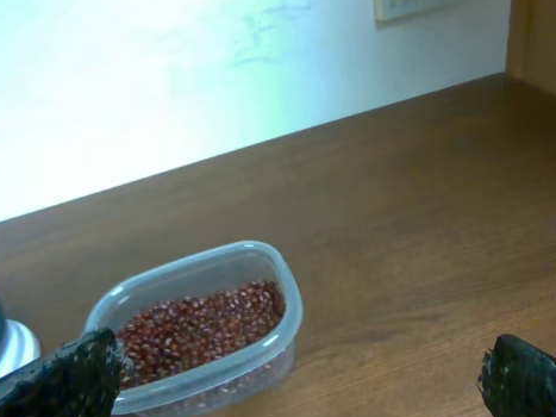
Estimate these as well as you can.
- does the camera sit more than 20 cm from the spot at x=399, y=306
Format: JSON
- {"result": true}
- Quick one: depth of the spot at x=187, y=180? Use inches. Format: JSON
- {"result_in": 23.9}
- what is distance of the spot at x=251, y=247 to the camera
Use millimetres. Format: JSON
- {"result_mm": 331}
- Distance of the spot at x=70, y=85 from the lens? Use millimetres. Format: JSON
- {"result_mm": 549}
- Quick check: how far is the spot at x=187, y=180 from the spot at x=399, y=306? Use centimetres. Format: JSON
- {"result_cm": 38.7}
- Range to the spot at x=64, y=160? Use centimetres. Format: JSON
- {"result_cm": 60.5}
